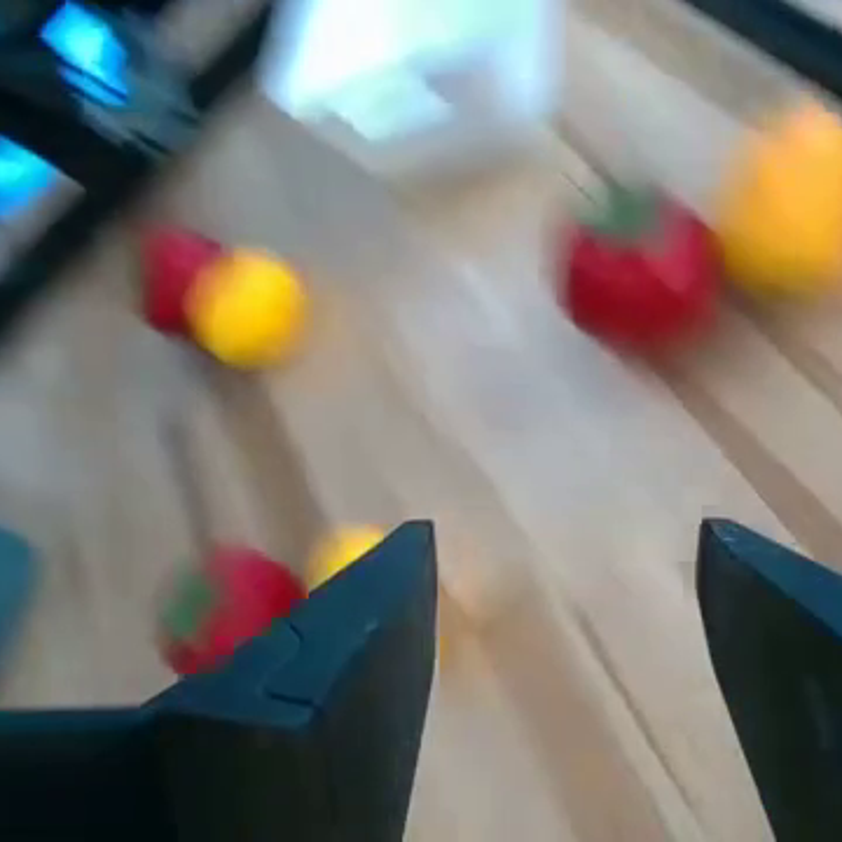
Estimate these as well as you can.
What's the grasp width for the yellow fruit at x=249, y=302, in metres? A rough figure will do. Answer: 0.07 m
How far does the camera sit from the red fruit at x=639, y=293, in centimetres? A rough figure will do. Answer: 29 cm
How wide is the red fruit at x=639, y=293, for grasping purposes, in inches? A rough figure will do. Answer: 2 in
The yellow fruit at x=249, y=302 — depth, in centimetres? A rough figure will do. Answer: 44 cm
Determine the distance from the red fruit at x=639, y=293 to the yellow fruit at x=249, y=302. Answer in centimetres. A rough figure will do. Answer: 25 cm
